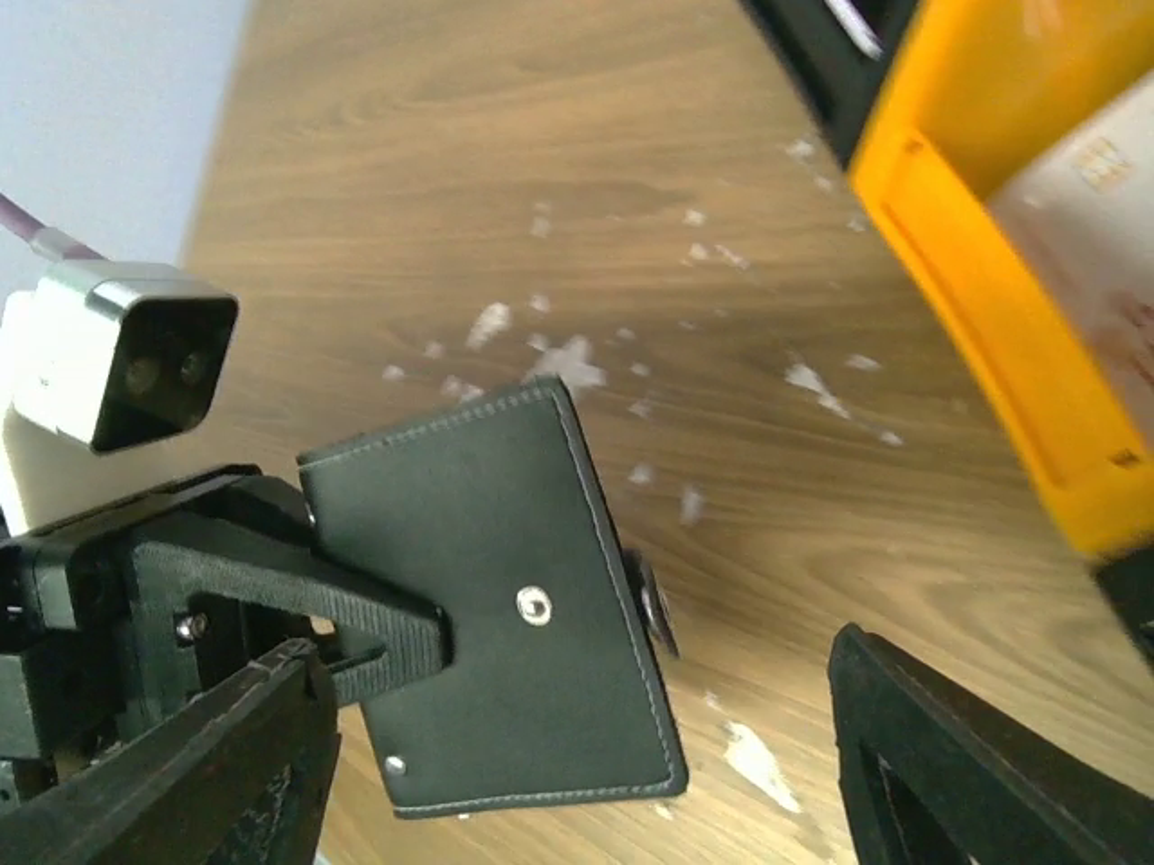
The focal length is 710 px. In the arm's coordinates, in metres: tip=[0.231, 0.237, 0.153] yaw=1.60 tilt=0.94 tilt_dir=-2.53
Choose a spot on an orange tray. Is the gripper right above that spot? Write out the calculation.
Orange tray: at (974, 316)
Going straight down, the gripper lands at: (880, 652)
Offset right in the picture ≈ 0.043 m
Offset up in the picture ≈ 0.081 m
Picture right, in the arm's axes = (cos(yaw), sin(yaw)) = (cos(1.60), sin(1.60)) = (-0.029, 1.000)
Picture up, in the arm's axes = (-sin(yaw), cos(yaw)) = (-1.000, -0.029)
Move = offset right * picture right + offset up * picture up = 0.043 * (-0.029, 1.000) + 0.081 * (-1.000, -0.029) = (-0.082, 0.041) m
New position = tip + move = (0.231, 0.237) + (-0.082, 0.041) = (0.149, 0.278) m
Distance to move = sqrt((-0.082)^2 + 0.041^2) = 0.092 m
Lined up (within 0.02 m)? 0.092 >= 0.02, so no
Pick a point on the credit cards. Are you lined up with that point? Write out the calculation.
Credit cards: at (1104, 195)
Going straight down, the gripper lands at: (880, 652)
Offset right in the picture ≈ 0.074 m
Offset up in the picture ≈ 0.113 m
Picture right, in the arm's axes = (cos(yaw), sin(yaw)) = (cos(1.60), sin(1.60)) = (-0.029, 1.000)
Picture up, in the arm's axes = (-sin(yaw), cos(yaw)) = (-1.000, -0.029)
Move = offset right * picture right + offset up * picture up = 0.074 * (-0.029, 1.000) + 0.113 * (-1.000, -0.029) = (-0.115, 0.071) m
New position = tip + move = (0.231, 0.237) + (-0.115, 0.071) = (0.116, 0.308) m
Distance to move = sqrt((-0.115)^2 + 0.071^2) = 0.135 m
Lined up (within 0.02 m)? 0.135 >= 0.02, so no
